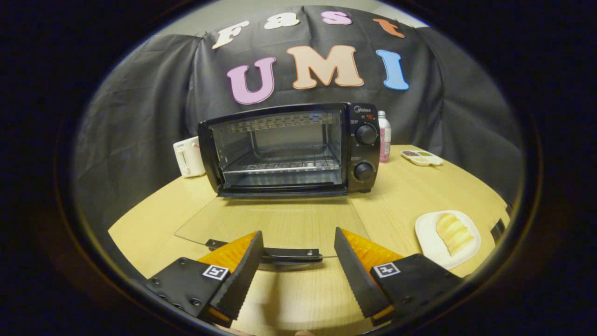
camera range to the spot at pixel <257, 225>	25 centimeters.
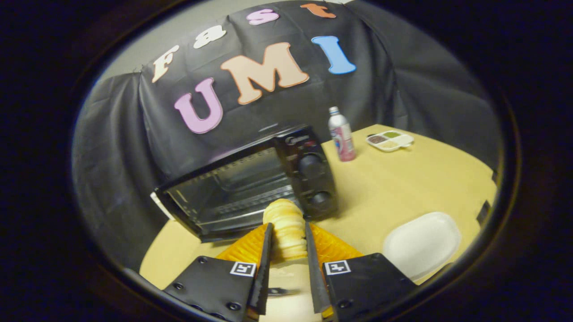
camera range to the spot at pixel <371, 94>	60 centimeters.
